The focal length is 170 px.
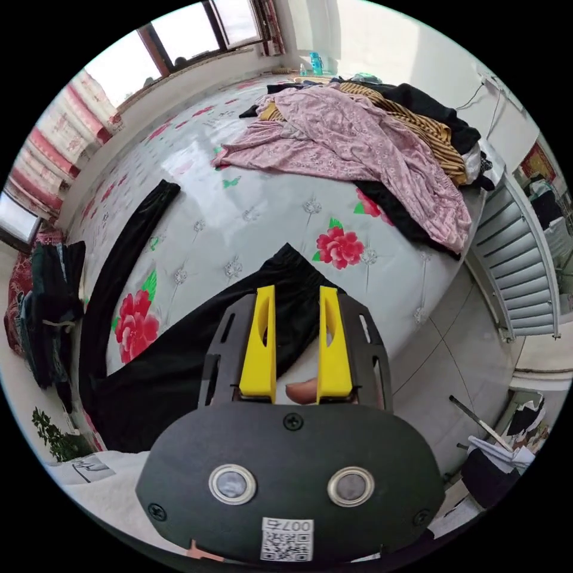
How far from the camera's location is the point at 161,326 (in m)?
0.265

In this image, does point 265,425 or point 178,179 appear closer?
point 265,425

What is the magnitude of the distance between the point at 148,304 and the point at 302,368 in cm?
33.1

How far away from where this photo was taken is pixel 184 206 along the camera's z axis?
324 millimetres

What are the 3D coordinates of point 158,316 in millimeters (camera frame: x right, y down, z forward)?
(-255, 48, 270)

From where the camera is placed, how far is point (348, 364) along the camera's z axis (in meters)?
0.067

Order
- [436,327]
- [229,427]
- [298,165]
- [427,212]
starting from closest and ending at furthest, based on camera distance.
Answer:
1. [229,427]
2. [427,212]
3. [298,165]
4. [436,327]

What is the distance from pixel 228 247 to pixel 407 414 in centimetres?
142.5

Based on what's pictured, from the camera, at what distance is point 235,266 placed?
271mm

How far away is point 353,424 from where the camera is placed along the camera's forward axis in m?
0.042

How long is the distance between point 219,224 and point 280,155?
0.219 metres

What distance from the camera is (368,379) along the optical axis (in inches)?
2.38

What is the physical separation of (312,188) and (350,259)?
0.539 ft

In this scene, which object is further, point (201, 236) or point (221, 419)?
point (201, 236)

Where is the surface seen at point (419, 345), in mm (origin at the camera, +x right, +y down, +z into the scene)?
(903, 365, 904)

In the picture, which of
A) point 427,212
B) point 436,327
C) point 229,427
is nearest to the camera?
point 229,427

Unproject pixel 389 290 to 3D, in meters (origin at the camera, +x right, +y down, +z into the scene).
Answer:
(0.158, -0.003, 0.232)

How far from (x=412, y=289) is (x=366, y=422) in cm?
26.1

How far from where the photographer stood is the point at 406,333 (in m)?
0.218

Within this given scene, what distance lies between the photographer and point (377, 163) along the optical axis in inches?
10.21

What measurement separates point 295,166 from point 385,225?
224 millimetres

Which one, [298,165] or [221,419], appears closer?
[221,419]

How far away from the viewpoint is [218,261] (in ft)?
0.908
